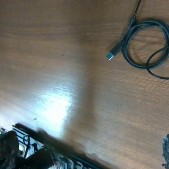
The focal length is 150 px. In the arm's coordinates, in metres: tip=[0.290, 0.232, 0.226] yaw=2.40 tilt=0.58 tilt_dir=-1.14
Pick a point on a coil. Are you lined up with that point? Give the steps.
Coil: at (150, 44)
Going straight down, the gripper lands at: (156, 80)
Error right in the image ≈ -0.017 m
Error up in the image ≈ 0.067 m
Image right, in the arm's axes = (cos(yaw), sin(yaw)) = (cos(2.40), sin(2.40)) = (-0.737, 0.675)
Image up, in the arm's axes = (-sin(yaw), cos(yaw)) = (-0.675, -0.737)
Move = error right × image right + error up × image up = -0.017 × (-0.737, 0.675) + 0.067 × (-0.675, -0.737) = (-0.033, -0.061) m
Goal = tip + move = (0.290, 0.232) + (-0.033, -0.061) = (0.257, 0.171) m
Distance to move = √((-0.033)² + (-0.061)²) = 0.069 m
Lined up (within 0.02 m)? 0.069 ≥ 0.02, so no
